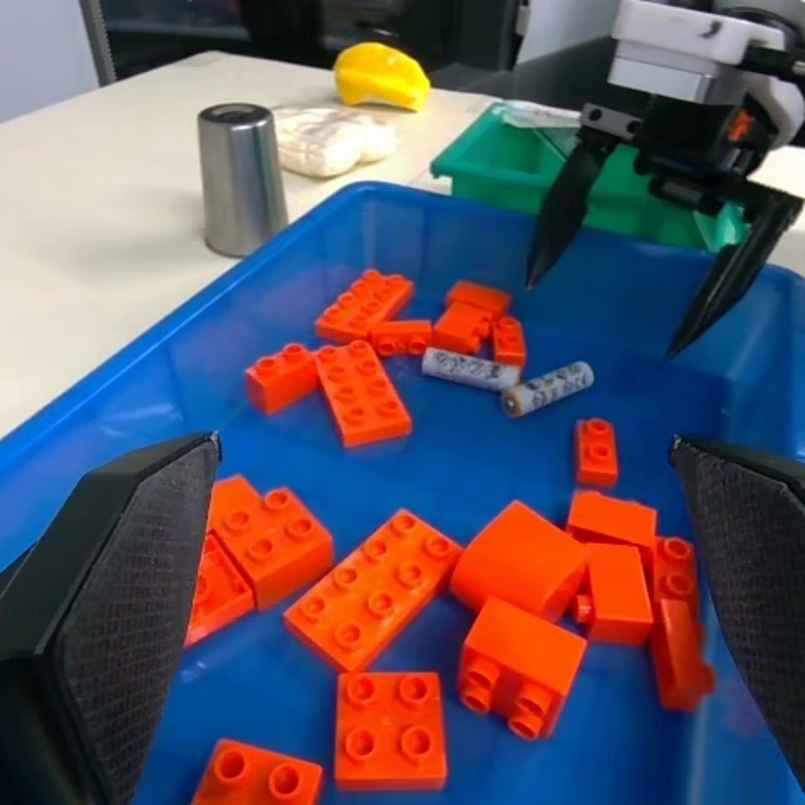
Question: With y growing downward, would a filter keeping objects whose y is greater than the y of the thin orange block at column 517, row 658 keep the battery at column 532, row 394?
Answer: no

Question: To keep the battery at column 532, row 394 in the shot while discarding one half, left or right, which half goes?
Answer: left

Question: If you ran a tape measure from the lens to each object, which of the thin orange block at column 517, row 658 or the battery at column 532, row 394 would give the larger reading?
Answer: the battery

